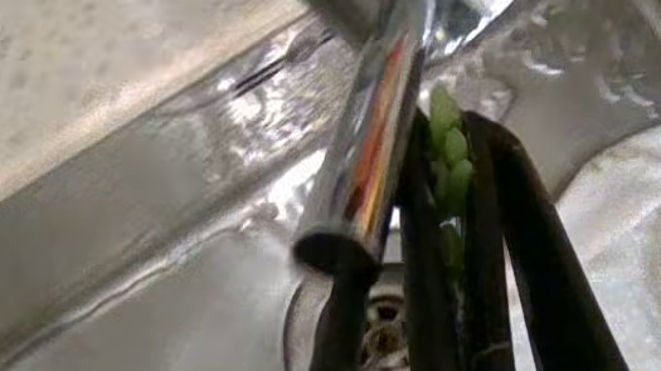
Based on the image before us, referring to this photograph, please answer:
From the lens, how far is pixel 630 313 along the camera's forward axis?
0.45 meters

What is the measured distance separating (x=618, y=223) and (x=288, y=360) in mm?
201

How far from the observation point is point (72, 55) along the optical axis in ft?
0.68

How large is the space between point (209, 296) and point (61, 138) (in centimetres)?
23.7

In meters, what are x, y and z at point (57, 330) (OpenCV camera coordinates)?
(-0.136, 0.072, 0.412)

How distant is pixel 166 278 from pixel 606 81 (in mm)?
282

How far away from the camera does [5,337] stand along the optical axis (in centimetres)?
39.8

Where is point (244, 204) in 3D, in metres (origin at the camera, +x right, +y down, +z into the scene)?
(-0.045, 0.010, 0.434)

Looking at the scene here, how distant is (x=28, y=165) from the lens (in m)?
0.20

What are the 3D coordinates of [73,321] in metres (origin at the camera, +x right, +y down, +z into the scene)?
(-0.128, 0.068, 0.415)

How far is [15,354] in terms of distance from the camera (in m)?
0.41

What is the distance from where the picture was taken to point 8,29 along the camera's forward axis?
0.20 m

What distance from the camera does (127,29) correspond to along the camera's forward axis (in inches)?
8.21

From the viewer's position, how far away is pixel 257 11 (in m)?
0.21

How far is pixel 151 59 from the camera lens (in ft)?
0.68

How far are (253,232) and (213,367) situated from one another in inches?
2.89
